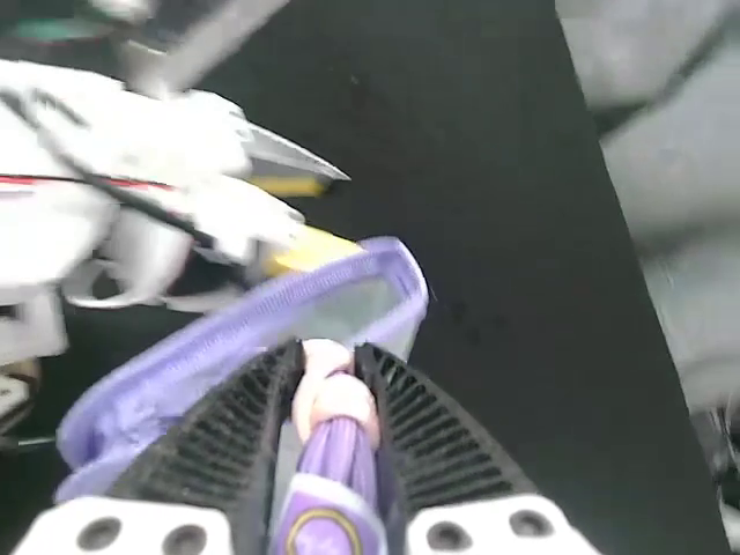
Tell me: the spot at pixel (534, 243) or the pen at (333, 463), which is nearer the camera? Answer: the pen at (333, 463)
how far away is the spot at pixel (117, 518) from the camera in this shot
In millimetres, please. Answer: 77 millimetres
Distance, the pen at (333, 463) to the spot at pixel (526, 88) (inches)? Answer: 15.2 inches
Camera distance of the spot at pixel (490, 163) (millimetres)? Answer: 385 millimetres
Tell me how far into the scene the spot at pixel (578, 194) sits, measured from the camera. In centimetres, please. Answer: 40.9 centimetres
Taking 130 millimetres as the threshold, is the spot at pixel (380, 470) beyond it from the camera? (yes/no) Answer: no
